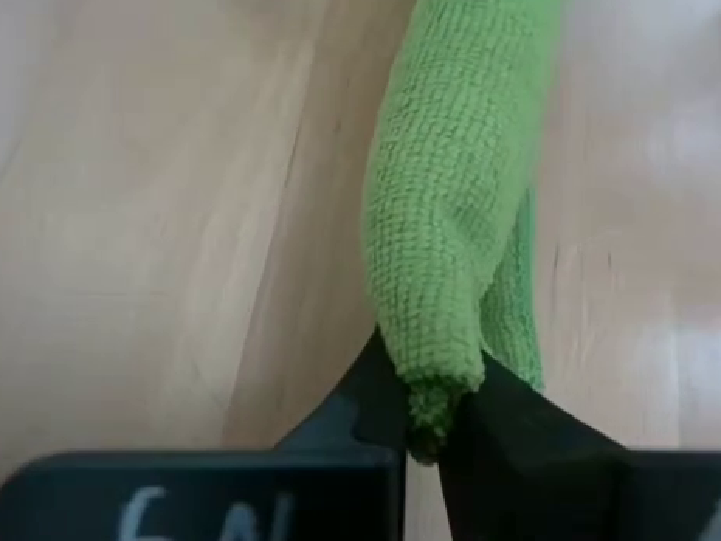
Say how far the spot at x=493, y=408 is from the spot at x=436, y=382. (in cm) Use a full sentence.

The straight-line distance between the spot at x=493, y=408 and the spot at x=436, y=382 is 1.6cm.

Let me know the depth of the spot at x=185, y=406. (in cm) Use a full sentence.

The depth of the spot at x=185, y=406 is 9.6cm.

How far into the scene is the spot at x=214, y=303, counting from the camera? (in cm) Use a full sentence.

By my estimate, the spot at x=214, y=303 is 10.2cm from the camera.

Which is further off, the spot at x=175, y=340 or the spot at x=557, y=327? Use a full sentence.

For the spot at x=175, y=340 versus the spot at x=557, y=327, the deeper object is the spot at x=557, y=327.

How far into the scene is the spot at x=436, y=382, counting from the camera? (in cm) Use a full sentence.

From the lens, the spot at x=436, y=382 is about 8.4cm away.

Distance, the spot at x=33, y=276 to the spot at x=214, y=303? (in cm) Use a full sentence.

The Euclidean distance from the spot at x=33, y=276 to the spot at x=214, y=303 measures 3.2cm.

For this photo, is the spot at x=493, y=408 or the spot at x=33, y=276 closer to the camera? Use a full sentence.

Comparing how far the spot at x=493, y=408 and the spot at x=33, y=276 are from the camera, the nearer is the spot at x=493, y=408.

